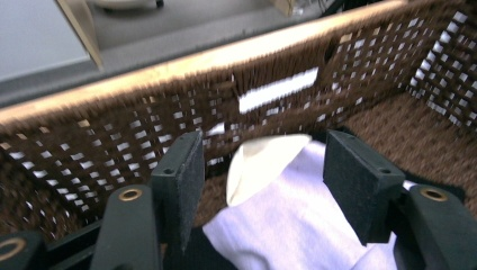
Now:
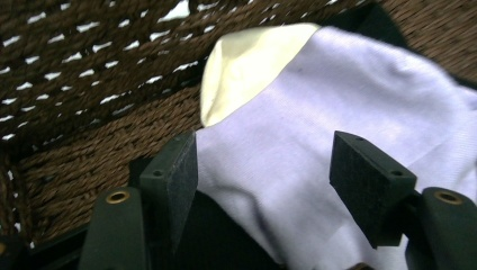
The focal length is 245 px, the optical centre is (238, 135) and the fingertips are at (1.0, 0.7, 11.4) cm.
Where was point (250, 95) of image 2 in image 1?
[263, 184]
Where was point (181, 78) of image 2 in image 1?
[211, 169]
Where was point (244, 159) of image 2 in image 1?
[259, 230]
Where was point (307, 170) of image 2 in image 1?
[305, 241]
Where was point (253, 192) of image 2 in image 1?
[265, 256]
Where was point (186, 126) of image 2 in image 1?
[213, 205]
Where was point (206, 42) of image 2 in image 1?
[232, 146]
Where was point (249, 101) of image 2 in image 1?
[262, 189]
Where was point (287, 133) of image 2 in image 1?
[289, 212]
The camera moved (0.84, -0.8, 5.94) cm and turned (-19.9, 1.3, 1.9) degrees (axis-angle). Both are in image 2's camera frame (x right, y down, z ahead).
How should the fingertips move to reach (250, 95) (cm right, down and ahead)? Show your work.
Same point in image 1: (263, 184)
Lens distortion: small
With the camera's turn undone = (263, 184) rotated by (19.9, -1.3, -1.9) degrees = (257, 97)
Shift in x = 257 - 250 = 7 px, too small to triangulate
Estimated depth: about 15.4 cm
Right of the camera = (x - centre x) * depth / focal length = (250 - 238) * 15.4 / 245 = 0.8 cm
Down from the camera = (y - centre y) * depth / focal length = (95 - 135) * 15.4 / 245 = -2.5 cm
From the fingertips = (right, down, depth) - fingertips = (0.8, -2.5, 15.4) - (1.0, 0.7, 11.4) = (-0.2, -3.2, 4.0) cm
Between the fingers? no
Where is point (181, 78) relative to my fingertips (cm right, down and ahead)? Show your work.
Same point in image 1: (211, 169)
Lens distortion: small
With the camera's turn undone = (211, 169) rotated by (19.9, -1.3, -1.9) degrees = (205, 84)
Shift in x = 205 - 181 = 24 px
Pixels from centre = 205 - 238 = -33 px
Depth = (focal length * move right - pixels from centre * move ahead) / shift = (245 * 0.84 - (-33) * 5.94) / 24 = (205.8 - (-196.02)) / 24 = 401.82 / 24 = 16.7 cm
Right of the camera = (x - centre x) * depth / focal length = (181 - 238) * 16.7 / 245 = -3.9 cm
Down from the camera = (y - centre y) * depth / focal length = (78 - 135) * 16.7 / 245 = -3.9 cm
From the fingertips = (right, down, depth) - fingertips = (-3.9, -3.9, 16.7) - (1.0, 0.7, 11.4) = (-4.9, -4.6, 5.3) cm
Between the fingers? no
